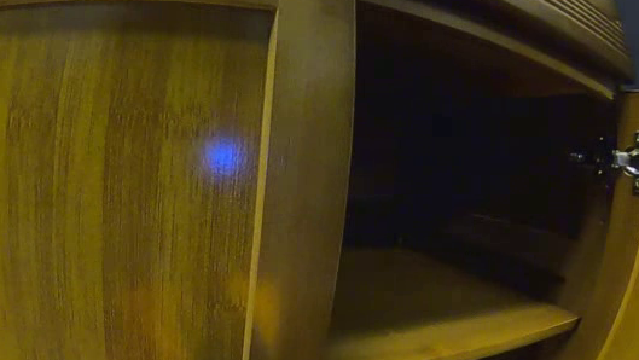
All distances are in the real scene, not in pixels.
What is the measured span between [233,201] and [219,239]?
0.017 m

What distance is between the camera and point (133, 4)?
0.348ft

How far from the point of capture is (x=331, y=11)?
0.130 meters

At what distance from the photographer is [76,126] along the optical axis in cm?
10.7

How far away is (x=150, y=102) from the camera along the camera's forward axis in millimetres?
115

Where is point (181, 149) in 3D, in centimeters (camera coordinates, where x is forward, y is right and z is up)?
(12.0, -4.5, 1.2)

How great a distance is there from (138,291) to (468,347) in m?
0.200

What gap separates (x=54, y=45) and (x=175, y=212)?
7.9 centimetres

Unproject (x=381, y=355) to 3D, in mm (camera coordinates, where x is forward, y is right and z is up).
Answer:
(194, 39, -109)

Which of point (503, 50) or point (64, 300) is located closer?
point (64, 300)

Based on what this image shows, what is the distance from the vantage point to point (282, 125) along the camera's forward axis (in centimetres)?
12.8

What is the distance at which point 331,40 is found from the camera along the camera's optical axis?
13.1 cm

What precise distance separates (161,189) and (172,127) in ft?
0.078

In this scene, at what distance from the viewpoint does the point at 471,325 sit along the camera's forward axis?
24.6 centimetres

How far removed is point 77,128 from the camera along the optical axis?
10.8 centimetres

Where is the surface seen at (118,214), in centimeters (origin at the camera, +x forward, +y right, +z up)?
(11.6, -6.7, -1.3)

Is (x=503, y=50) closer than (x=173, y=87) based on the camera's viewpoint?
No

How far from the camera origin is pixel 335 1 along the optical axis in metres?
0.130

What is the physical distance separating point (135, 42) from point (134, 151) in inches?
1.65

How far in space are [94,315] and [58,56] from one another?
0.108m

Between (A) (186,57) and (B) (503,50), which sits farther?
(B) (503,50)
